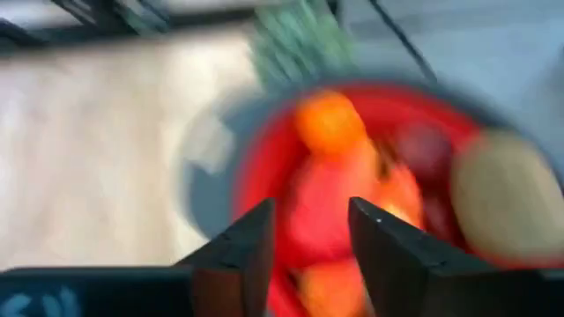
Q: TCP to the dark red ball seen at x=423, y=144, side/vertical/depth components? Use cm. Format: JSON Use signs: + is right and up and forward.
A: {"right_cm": 8.0, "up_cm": 0.0, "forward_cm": 7.9}
